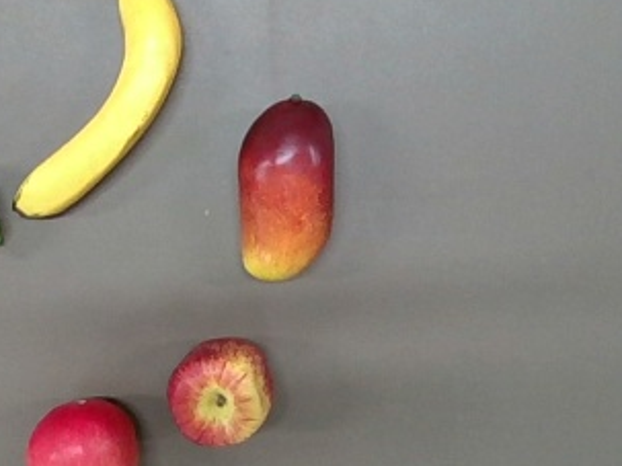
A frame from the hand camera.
The scene depth at the apple at (218,393) is 0.517m.
The scene depth at the spot at (434,228) is 0.570m.
The scene depth at the spot at (152,308) is 0.570m.
The scene depth at the spot at (327,142) is 0.514m.
The scene depth at the spot at (220,130) is 0.554m.
The scene depth at the spot at (255,142) is 0.513m.
Seen from the camera, the spot at (417,218) lies at a depth of 0.569m.
